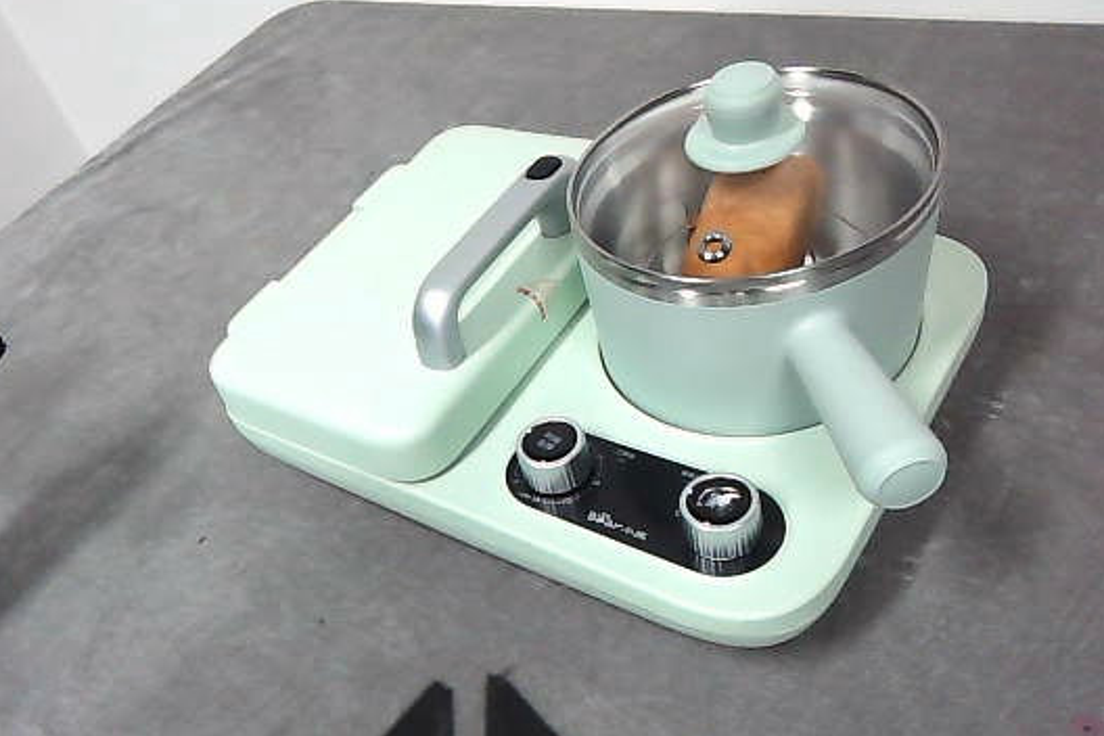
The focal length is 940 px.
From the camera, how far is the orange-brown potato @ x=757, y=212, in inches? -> Approx. 15.9 in
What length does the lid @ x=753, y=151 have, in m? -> Approx. 0.152 m
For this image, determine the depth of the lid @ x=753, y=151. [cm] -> Approx. 38.7 cm
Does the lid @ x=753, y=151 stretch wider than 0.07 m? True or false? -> True
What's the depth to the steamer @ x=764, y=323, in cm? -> Approx. 38.1 cm
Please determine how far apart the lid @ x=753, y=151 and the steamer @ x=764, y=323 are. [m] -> Approx. 0.071 m
